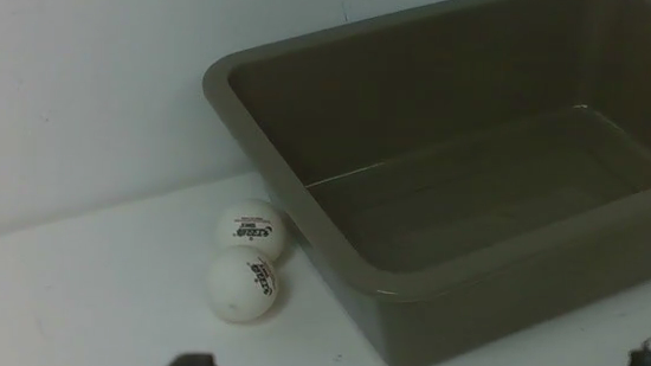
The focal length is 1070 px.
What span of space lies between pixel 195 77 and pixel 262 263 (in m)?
0.139

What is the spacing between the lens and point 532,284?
0.511 m

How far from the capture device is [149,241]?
0.635 m

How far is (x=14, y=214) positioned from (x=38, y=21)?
0.410ft

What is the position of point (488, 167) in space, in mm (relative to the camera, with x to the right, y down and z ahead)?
(105, -10, 684)

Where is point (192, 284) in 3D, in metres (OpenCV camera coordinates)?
(-0.074, 0.057, 0.603)

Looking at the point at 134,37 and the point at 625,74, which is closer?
the point at 134,37

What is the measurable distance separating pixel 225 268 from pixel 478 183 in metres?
0.191

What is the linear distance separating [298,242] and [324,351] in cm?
8.5

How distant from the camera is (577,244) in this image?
486 mm

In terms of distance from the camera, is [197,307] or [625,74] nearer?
[197,307]

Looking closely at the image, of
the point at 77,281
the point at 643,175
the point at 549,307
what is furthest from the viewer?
the point at 643,175

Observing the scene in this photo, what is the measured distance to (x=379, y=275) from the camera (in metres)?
0.470

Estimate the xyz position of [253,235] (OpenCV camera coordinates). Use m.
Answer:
(-0.038, 0.028, 0.581)

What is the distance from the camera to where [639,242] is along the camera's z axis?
0.523m

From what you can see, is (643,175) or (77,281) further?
(643,175)

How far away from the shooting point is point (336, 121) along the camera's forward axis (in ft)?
2.158

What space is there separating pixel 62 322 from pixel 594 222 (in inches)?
11.21

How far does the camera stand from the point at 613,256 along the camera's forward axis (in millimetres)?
524

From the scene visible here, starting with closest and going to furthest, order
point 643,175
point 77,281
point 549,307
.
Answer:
point 549,307 → point 77,281 → point 643,175

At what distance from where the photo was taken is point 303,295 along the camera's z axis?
1.947 ft

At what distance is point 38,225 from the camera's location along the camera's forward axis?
647mm

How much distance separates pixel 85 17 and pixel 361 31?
15.8cm
